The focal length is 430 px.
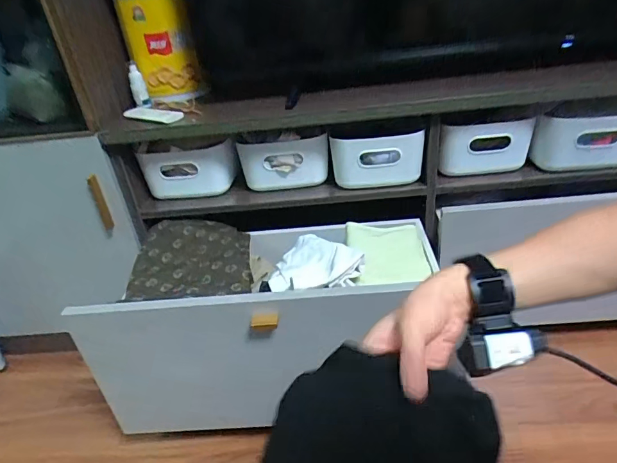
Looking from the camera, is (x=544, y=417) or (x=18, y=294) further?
(x=18, y=294)

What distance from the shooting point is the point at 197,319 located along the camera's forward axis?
683 mm

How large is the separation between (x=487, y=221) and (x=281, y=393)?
1.640 feet

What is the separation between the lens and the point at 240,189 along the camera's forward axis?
0.998 meters

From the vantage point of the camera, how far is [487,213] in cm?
82.8

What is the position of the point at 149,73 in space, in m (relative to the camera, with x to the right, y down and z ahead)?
(-0.349, -0.346, 0.951)

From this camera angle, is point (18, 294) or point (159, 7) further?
point (18, 294)

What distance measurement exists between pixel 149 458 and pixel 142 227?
48.0 centimetres

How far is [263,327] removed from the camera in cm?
67.9

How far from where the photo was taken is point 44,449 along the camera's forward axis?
92.9 cm

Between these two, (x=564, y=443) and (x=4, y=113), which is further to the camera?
(x=4, y=113)

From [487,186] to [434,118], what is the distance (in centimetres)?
21.1

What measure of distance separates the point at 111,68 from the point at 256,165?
353 mm

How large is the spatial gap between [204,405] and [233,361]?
0.130 metres

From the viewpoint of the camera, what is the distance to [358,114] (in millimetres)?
822

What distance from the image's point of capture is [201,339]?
0.706 m

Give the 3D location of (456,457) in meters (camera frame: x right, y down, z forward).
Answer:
(0.124, 0.188, 0.362)

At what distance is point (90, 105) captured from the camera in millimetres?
835

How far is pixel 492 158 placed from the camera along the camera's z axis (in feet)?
2.942

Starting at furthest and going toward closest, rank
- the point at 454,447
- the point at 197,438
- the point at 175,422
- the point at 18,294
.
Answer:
the point at 18,294
the point at 197,438
the point at 175,422
the point at 454,447

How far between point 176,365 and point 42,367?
0.621 meters

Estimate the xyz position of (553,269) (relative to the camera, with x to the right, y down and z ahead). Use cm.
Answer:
(20.9, 3.2, 37.0)

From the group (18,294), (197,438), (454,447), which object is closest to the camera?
(454,447)
